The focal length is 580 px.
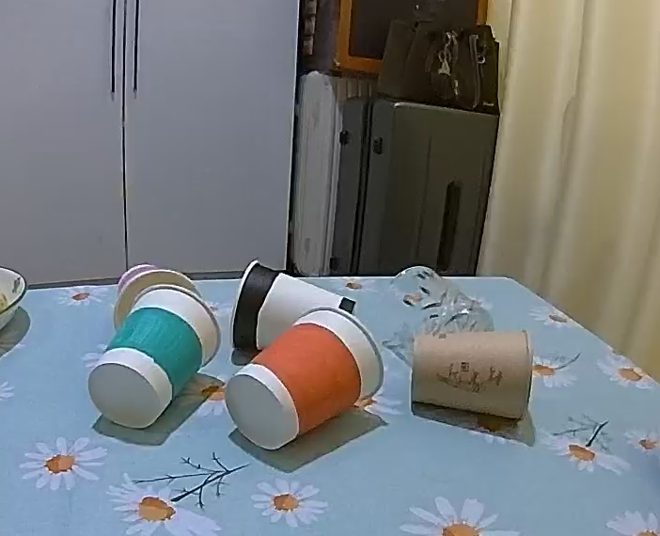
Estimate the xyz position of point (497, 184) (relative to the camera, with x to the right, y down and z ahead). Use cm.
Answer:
(41.6, -21.9, 140.4)

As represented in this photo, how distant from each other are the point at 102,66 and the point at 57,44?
0.15m

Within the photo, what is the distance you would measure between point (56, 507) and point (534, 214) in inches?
51.76

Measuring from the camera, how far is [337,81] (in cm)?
155.9

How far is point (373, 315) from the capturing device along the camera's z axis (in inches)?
23.62

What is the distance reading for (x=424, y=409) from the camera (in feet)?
1.42

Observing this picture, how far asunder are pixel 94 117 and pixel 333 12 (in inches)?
28.51

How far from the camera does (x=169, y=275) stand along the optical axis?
45.5 centimetres

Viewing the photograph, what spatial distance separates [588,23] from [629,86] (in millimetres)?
165

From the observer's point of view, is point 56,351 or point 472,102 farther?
point 472,102

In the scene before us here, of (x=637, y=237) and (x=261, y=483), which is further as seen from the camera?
(x=637, y=237)

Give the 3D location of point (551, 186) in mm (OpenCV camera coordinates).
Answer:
(530, -215, 1327)

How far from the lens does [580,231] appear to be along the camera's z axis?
4.104 ft

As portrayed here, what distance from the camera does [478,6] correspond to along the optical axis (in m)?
1.49

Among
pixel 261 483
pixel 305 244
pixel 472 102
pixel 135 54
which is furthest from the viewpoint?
pixel 305 244

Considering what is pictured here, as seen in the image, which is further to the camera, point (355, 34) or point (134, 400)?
point (355, 34)

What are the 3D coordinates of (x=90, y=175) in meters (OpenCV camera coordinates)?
(-0.683, -0.297, 1.596)

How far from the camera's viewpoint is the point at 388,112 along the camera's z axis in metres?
1.33

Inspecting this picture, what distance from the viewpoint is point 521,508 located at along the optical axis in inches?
12.87

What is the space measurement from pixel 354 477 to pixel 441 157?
113.3 centimetres

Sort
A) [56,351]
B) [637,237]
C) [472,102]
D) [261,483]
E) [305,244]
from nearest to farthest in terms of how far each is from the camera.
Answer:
[261,483], [56,351], [637,237], [472,102], [305,244]

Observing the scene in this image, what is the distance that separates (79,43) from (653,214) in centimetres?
150.2

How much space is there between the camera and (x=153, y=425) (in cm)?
37.2
